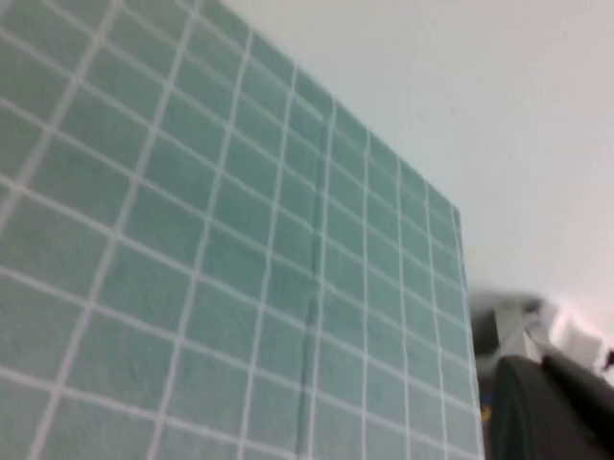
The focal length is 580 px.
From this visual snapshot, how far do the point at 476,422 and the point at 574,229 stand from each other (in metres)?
0.282

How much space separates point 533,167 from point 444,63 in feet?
0.555

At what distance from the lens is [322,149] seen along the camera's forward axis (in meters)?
0.504

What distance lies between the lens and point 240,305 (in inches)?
13.84

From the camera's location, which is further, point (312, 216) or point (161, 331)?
point (312, 216)

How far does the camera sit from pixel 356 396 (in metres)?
0.412

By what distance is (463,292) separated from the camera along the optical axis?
2.052 ft

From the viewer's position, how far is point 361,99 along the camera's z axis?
0.551 meters

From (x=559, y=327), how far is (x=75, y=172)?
688 mm

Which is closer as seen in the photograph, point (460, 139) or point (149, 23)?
point (149, 23)

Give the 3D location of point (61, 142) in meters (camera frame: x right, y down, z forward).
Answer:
(-0.122, -0.050, 0.300)

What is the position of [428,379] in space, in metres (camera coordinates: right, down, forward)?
(0.111, 0.122, 0.503)

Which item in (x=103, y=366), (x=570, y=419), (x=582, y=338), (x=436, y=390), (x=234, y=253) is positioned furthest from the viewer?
(x=582, y=338)

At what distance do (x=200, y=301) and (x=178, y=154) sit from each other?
97mm

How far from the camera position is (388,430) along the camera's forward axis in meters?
0.427

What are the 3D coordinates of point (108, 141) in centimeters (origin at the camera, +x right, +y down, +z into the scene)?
(-10.6, -5.4, 32.4)

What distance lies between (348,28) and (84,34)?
0.773 ft

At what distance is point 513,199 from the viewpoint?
656 mm

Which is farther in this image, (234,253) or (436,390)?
(436,390)

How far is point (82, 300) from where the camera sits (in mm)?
273

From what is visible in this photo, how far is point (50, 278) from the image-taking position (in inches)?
10.43

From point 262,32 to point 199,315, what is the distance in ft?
0.897

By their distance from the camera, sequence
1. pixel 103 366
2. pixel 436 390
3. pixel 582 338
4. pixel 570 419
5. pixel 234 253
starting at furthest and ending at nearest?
pixel 582 338
pixel 436 390
pixel 234 253
pixel 103 366
pixel 570 419
